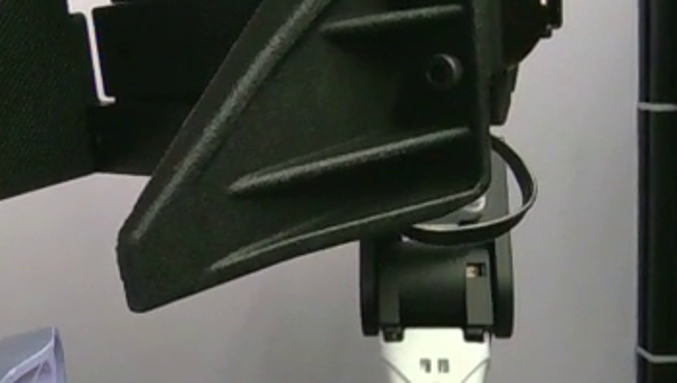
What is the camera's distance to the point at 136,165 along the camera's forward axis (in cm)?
21.7

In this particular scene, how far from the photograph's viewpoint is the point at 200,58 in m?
0.204

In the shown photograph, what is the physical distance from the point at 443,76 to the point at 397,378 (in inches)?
14.13

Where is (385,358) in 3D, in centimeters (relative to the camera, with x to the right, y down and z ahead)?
(2.4, 9.6, 50.1)

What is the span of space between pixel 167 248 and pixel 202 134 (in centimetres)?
1.9

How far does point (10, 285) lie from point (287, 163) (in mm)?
625

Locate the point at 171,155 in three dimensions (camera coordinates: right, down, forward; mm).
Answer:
(-27, -6, 130)

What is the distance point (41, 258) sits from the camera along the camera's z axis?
698mm

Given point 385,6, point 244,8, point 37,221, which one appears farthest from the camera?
point 37,221

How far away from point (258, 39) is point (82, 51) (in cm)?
9.7

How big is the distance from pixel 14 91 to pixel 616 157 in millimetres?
622

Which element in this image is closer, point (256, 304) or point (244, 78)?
point (244, 78)

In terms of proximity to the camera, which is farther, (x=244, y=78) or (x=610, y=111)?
(x=610, y=111)

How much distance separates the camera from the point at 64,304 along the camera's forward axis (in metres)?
0.706

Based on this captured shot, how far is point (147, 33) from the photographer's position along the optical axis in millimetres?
213

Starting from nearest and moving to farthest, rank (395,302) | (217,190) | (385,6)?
(217,190) < (385,6) < (395,302)

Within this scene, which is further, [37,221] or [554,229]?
[554,229]

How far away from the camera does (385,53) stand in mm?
161

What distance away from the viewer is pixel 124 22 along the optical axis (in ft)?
0.712

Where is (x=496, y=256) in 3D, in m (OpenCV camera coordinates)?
(0.089, 0.039, 0.529)

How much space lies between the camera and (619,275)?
764 millimetres

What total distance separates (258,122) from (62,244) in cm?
60.6

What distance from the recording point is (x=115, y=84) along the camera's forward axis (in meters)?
0.222
